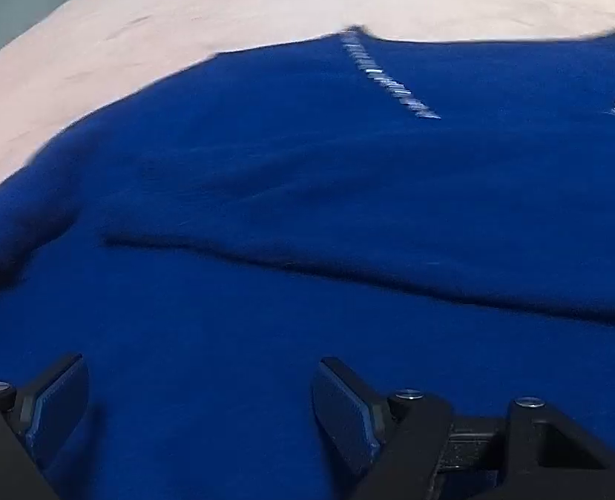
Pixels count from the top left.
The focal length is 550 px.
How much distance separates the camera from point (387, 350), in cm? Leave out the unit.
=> 18.1
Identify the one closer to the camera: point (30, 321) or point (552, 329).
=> point (552, 329)
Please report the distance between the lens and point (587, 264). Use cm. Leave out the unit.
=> 18.5
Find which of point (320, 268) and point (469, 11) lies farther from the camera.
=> point (469, 11)
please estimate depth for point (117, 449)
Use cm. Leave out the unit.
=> 17.0
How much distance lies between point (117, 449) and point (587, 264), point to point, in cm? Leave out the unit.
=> 17.8
